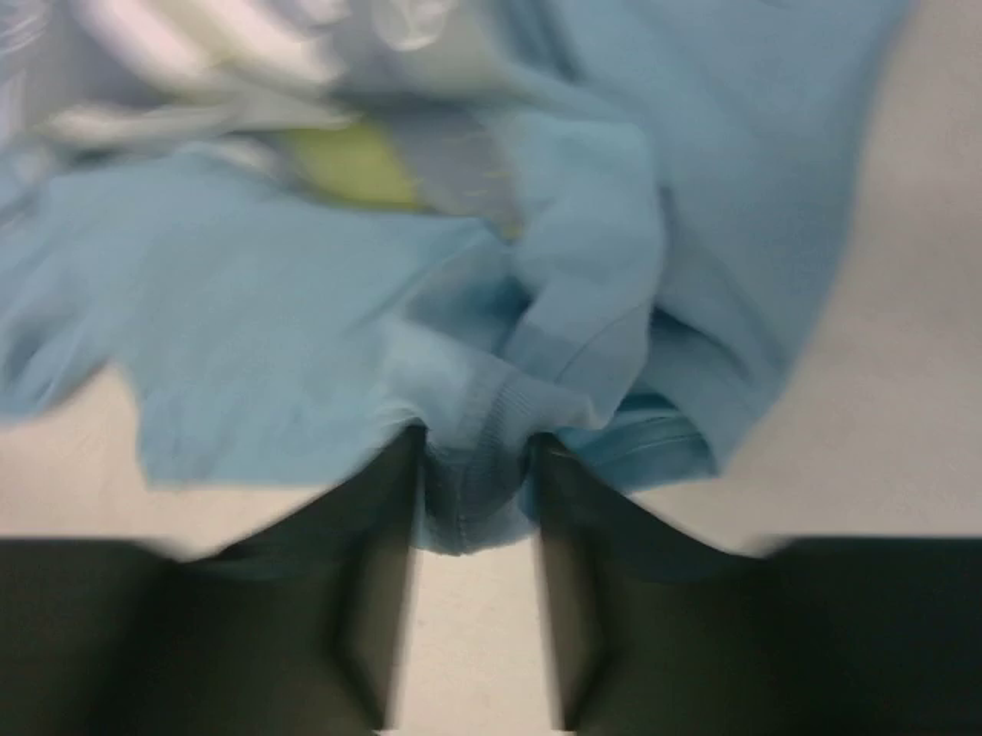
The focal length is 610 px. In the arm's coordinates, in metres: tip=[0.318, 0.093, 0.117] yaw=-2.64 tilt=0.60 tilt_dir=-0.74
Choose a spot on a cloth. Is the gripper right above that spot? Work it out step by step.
Cloth: at (281, 328)
Where the gripper would land: (475, 441)
Offset right in the picture ~ -0.106 m
Offset up in the picture ~ 0.000 m
Picture right, in the arm's axes = (cos(yaw), sin(yaw)) = (cos(-2.64), sin(-2.64)) = (-0.877, -0.481)
Picture up, in the arm's axes = (-sin(yaw), cos(yaw)) = (0.481, -0.877)
Move = offset right * picture right + offset up * picture up = -0.106 * (-0.877, -0.481) + 0.000 * (0.481, -0.877) = (0.093, 0.051) m
New position = tip + move = (0.318, 0.093) + (0.093, 0.051) = (0.411, 0.144) m
Length of the move = sqrt(0.093**2 + 0.051**2) = 0.106 m
Lined up (within 0.02 m)? 0.106 >= 0.02, so no
